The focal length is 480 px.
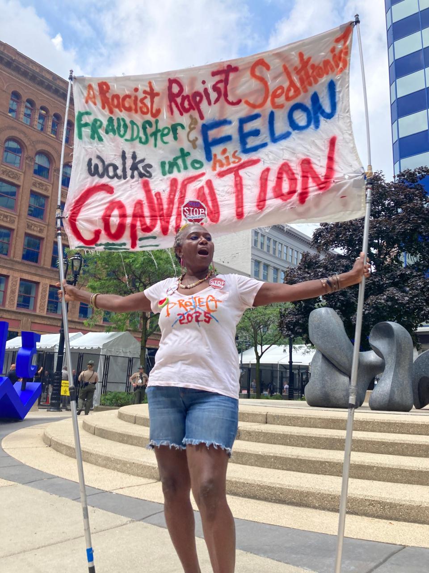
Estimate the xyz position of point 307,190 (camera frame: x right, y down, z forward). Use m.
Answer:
(0.68, -0.70, 3.49)

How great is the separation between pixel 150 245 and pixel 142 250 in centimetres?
9

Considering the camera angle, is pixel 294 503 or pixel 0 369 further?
pixel 0 369

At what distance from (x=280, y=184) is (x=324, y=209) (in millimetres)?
406

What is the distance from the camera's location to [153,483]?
16.6 ft

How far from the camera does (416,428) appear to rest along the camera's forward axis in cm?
592

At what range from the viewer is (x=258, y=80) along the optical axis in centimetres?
384

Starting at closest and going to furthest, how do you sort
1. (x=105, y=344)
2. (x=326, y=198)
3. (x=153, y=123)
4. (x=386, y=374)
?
1. (x=326, y=198)
2. (x=153, y=123)
3. (x=386, y=374)
4. (x=105, y=344)

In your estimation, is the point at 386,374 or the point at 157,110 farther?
the point at 386,374

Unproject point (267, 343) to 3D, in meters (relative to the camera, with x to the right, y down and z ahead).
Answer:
(3.84, 4.06, 34.25)

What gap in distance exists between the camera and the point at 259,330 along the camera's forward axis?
33.5m

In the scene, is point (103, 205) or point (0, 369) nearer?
point (103, 205)

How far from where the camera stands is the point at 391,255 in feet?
65.9

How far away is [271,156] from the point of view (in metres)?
3.71

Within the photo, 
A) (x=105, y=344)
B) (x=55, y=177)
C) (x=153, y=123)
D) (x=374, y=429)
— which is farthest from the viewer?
(x=55, y=177)

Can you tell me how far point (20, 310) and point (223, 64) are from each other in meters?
34.0

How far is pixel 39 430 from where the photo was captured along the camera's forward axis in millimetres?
9961

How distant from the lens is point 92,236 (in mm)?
3852

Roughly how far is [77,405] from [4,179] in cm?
2412

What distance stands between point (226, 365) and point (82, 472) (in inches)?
45.4

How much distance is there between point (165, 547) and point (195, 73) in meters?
3.65

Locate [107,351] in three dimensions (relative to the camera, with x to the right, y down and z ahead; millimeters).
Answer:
(-4863, 2922, 21578)

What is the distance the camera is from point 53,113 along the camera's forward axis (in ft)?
125
